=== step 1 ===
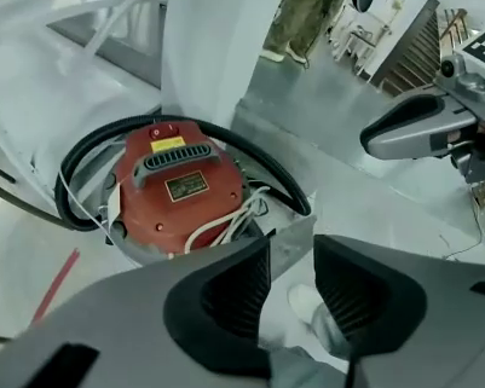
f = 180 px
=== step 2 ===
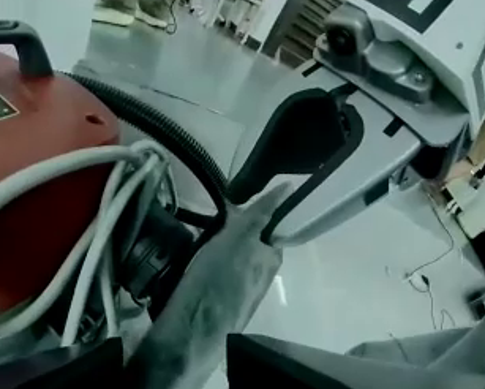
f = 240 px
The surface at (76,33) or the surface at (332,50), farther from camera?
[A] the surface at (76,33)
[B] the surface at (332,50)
[A]
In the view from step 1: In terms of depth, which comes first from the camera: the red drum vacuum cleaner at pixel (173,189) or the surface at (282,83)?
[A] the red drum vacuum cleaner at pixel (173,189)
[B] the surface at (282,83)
[A]
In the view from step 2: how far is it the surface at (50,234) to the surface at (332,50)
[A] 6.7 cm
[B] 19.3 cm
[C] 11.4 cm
[B]
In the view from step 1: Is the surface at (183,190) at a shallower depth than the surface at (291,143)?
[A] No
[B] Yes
[B]
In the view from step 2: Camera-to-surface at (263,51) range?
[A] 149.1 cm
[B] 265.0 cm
[B]
